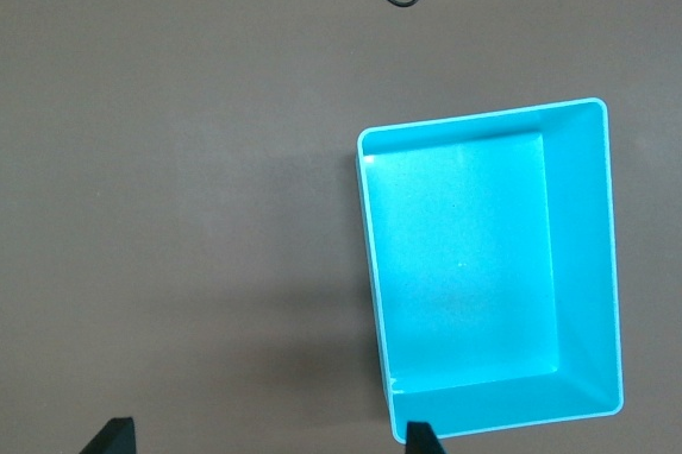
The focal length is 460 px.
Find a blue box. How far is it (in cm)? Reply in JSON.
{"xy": [488, 221], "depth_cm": 54.6}
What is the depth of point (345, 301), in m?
0.557
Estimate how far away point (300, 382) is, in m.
0.568
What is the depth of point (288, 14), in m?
0.523
